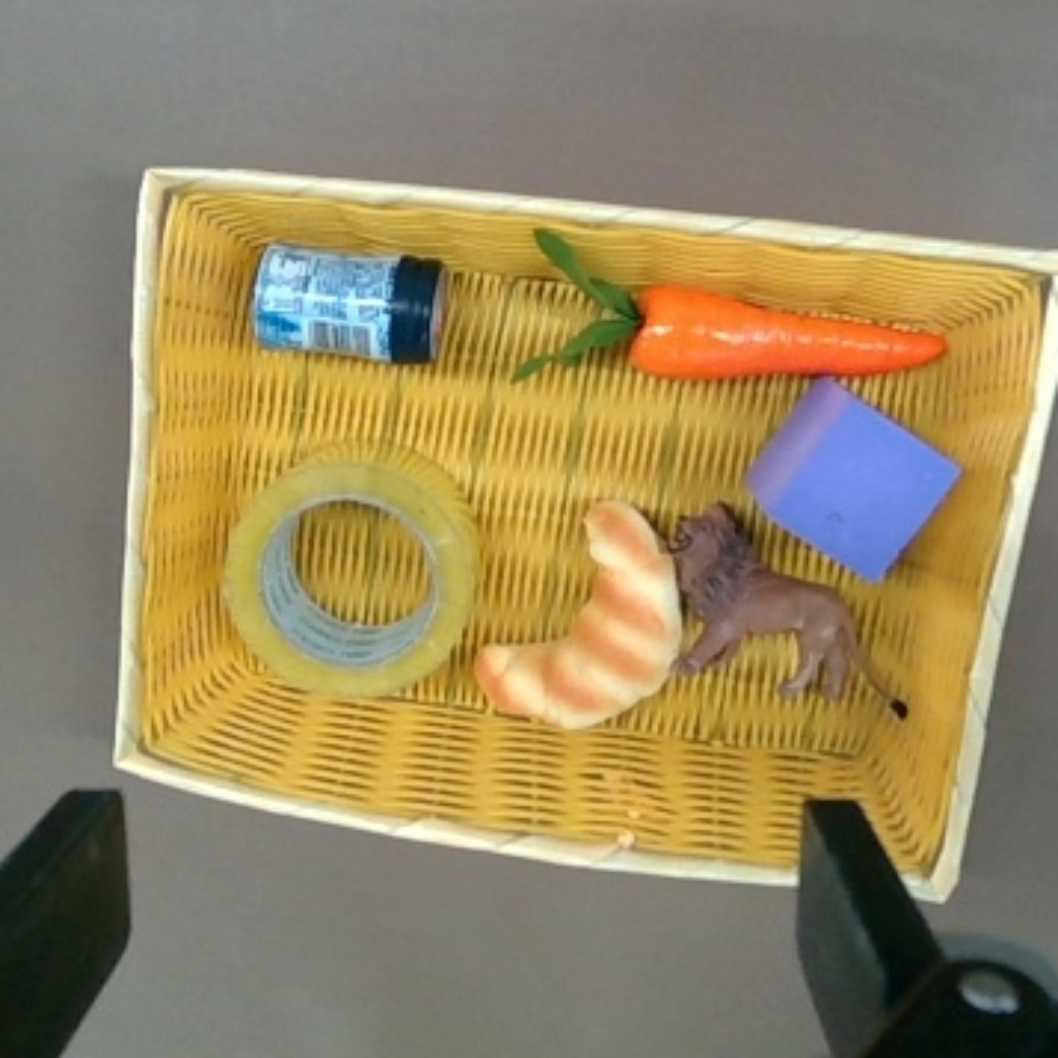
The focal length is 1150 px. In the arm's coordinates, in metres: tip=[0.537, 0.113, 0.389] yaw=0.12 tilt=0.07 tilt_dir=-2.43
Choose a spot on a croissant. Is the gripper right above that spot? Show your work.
Croissant: pixel (573, 683)
Where the gripper would land: (567, 406)
Error right in the picture ≈ 0.002 m
Error up in the picture ≈ -0.125 m
Picture right, in the arm's axes = (cos(yaw), sin(yaw)) = (cos(0.12), sin(0.12)) = (0.993, 0.120)
Picture up, in the arm's axes = (-sin(yaw), cos(yaw)) = (-0.120, 0.993)
Move = error right × picture right + error up × picture up = 0.002 × (0.993, 0.120) + (-0.125) × (-0.120, 0.993) = (0.017, -0.124) m
Target = tip + move = (0.537, 0.113) + (0.017, -0.124) = (0.554, -0.011) m
Distance to move = √(0.017² + (-0.124)²) = 0.125 m
Lined up (within 0.02 m)? 0.125 ≥ 0.02, so no
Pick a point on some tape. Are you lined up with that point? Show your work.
Tape: pixel (321, 653)
Where the gripper would land: (567, 406)
Error right in the picture ≈ -0.113 m
Error up in the picture ≈ -0.107 m
Picture right, in the arm's axes = (cos(yaw), sin(yaw)) = (cos(0.12), sin(0.12)) = (0.993, 0.120)
Picture up, in the arm's axes = (-sin(yaw), cos(yaw)) = (-0.120, 0.993)
Move = error right × picture right + error up × picture up = -0.113 × (0.993, 0.120) + (-0.107) × (-0.120, 0.993) = (-0.099, -0.120) m
Target = tip + move = (0.537, 0.113) + (-0.099, -0.120) = (0.438, -0.007) m
Distance to move = √((-0.099)² + (-0.120)²) = 0.156 m
Lined up (within 0.02 m)? 0.156 ≥ 0.02, so no
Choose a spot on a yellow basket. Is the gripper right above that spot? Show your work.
Yellow basket: pixel (691, 786)
Where the gripper would land: (567, 406)
Error right in the picture ≈ 0.058 m
Error up in the picture ≈ -0.180 m
Picture right, in the arm's axes = (cos(yaw), sin(yaw)) = (cos(0.12), sin(0.12)) = (0.993, 0.120)
Picture up, in the arm's axes = (-sin(yaw), cos(yaw)) = (-0.120, 0.993)
Move = error right × picture right + error up × picture up = 0.058 × (0.993, 0.120) + (-0.180) × (-0.120, 0.993) = (0.079, -0.172) m
Target = tip + move = (0.537, 0.113) + (0.079, -0.172) = (0.616, -0.059) m
Distance to move = √(0.079² + (-0.172)²) = 0.189 m
Lined up (within 0.02 m)? 0.189 ≥ 0.02, so no
